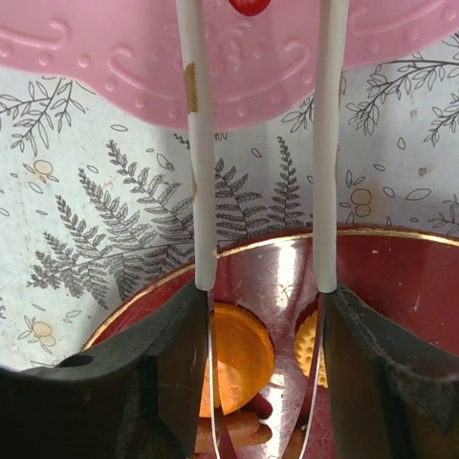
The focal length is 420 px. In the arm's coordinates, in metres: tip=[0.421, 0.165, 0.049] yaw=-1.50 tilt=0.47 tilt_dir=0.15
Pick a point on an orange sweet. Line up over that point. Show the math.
Orange sweet: at (245, 353)
Where the gripper would land: (270, 241)
Error right in the image ~ -0.011 m
Error up in the image ~ -0.053 m
Image right, in the arm's axes = (cos(yaw), sin(yaw)) = (cos(-1.50), sin(-1.50)) = (0.071, -0.997)
Image up, in the arm's axes = (-sin(yaw), cos(yaw)) = (0.997, 0.071)
Move = error right * image right + error up * image up = -0.011 * (0.071, -0.997) + (-0.053) * (0.997, 0.071) = (-0.054, 0.007) m
Target = tip + move = (0.421, 0.165) + (-0.054, 0.007) = (0.367, 0.172) m
Distance to move = sqrt((-0.054)**2 + 0.007**2) = 0.054 m
Already lined up (within 0.02 m)? 0.054 >= 0.02, so no
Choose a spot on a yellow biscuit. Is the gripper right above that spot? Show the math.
Yellow biscuit: at (304, 337)
Where the gripper would land: (270, 241)
Error right in the image ~ 0.017 m
Error up in the image ~ -0.047 m
Image right, in the arm's axes = (cos(yaw), sin(yaw)) = (cos(-1.50), sin(-1.50)) = (0.071, -0.997)
Image up, in the arm's axes = (-sin(yaw), cos(yaw)) = (0.997, 0.071)
Move = error right * image right + error up * image up = 0.017 * (0.071, -0.997) + (-0.047) * (0.997, 0.071) = (-0.046, -0.020) m
Target = tip + move = (0.421, 0.165) + (-0.046, -0.020) = (0.375, 0.145) m
Distance to move = sqrt((-0.046)**2 + (-0.020)**2) = 0.050 m
Lined up (within 0.02 m)? 0.050 >= 0.02, so no
